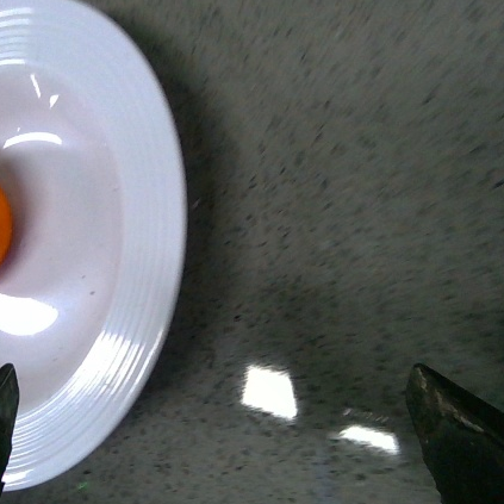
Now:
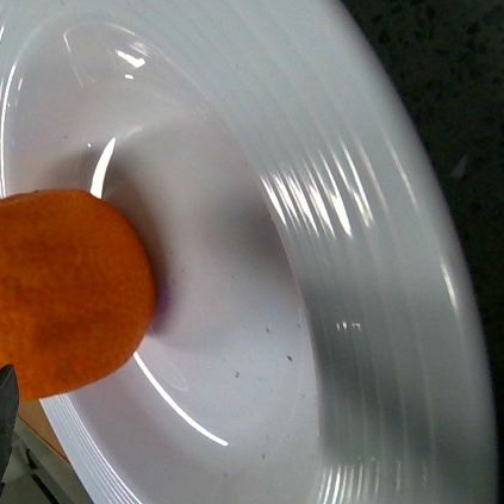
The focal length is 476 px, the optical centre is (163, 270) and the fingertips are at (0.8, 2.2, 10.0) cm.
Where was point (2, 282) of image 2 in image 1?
out of view
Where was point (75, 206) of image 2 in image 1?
out of view
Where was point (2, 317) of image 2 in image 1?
out of view
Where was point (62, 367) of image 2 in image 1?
out of view
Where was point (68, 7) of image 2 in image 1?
[39, 63]
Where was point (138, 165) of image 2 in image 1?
[28, 164]
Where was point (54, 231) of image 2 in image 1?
out of view
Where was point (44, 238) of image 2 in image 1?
out of view
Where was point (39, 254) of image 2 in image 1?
out of view
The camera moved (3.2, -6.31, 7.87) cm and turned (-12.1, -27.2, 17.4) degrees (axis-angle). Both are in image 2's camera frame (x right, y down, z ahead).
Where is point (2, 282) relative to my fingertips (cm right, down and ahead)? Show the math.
In image 1: out of view, so can't triangulate
Depth by eye ≈ 13.3 cm
Right of the camera = (x − centre x) × depth ÷ focal length = (2 − 163) × 13.3 ÷ 476 = -4.5 cm
Down from the camera = (y − centre y) × depth ÷ focal length = (282 − 270) × 13.3 ÷ 476 = 0.3 cm
Offset = (right, down, depth) − fingertips = (-4.5, 0.3, 13.3) − (0.8, 2.2, 10.0) = (-5.3, -1.9, 3.3) cm
Would closing now pinch that exact spot? no
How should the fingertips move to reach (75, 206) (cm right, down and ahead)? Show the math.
In image 1: out of view, so can't triangulate
Depth by eye ≈ 15.3 cm
Right of the camera = (x − centre x) × depth ÷ focal length = (75 − 163) × 15.3 ÷ 476 = -2.8 cm
Down from the camera = (y − centre y) × depth ÷ focal length = (206 − 270) × 15.3 ÷ 476 = -2.1 cm
Offset = (right, down, depth) − fingertips = (-2.8, -2.1, 15.3) − (0.8, 2.2, 10.0) = (-3.6, -4.3, 5.3) cm
Would closing now pinch that exact spot? no
